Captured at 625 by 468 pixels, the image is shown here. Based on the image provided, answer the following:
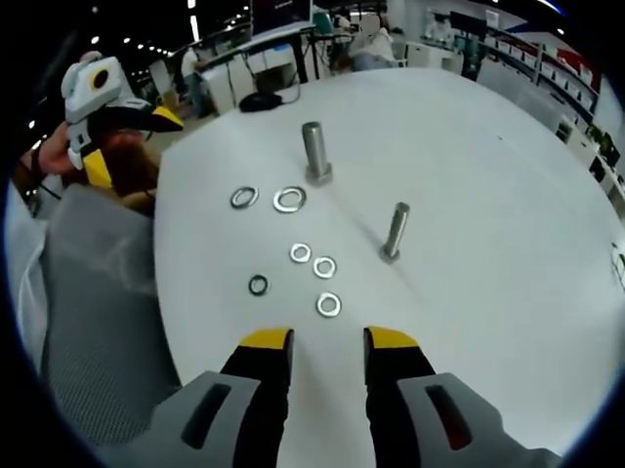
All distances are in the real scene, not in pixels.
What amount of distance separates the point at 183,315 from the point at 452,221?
27.8 cm

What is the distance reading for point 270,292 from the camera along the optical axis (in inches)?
6.37

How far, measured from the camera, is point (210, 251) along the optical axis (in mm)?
193

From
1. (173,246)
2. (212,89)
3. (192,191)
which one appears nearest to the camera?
(173,246)

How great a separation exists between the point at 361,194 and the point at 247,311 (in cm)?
15.4

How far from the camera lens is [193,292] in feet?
0.557

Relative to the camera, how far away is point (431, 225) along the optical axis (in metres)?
0.175

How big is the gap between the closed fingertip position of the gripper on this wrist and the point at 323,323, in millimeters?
18

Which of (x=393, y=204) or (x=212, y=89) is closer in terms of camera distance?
(x=393, y=204)

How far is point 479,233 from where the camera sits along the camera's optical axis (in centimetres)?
16.2

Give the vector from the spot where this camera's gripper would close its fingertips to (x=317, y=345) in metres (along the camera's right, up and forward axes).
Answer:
(-0.005, -0.016, 0.009)

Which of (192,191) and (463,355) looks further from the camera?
(192,191)

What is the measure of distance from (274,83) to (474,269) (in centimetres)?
267.9

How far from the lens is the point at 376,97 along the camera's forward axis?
0.353 meters

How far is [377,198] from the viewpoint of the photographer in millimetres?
200

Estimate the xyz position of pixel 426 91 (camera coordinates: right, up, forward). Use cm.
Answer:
(27.7, 38.2, 38.5)

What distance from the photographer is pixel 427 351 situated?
4.70 inches

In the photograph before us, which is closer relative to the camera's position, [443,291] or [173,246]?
[443,291]

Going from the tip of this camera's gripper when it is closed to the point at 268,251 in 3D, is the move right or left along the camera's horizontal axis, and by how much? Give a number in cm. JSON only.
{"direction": "left", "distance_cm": 5.1}

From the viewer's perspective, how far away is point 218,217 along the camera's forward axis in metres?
0.216

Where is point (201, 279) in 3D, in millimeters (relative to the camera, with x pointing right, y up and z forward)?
(-115, -41, 176)

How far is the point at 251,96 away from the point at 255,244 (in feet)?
1.289

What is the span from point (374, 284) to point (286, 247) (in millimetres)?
82

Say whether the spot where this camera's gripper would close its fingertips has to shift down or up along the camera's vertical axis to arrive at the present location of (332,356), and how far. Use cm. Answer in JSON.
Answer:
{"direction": "down", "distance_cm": 2.2}

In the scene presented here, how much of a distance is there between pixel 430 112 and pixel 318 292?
0.387 metres

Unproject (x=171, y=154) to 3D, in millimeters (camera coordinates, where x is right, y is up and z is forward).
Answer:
(-342, 192, 359)

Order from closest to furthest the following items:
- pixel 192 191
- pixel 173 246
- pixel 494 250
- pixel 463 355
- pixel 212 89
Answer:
pixel 463 355 < pixel 494 250 < pixel 173 246 < pixel 192 191 < pixel 212 89
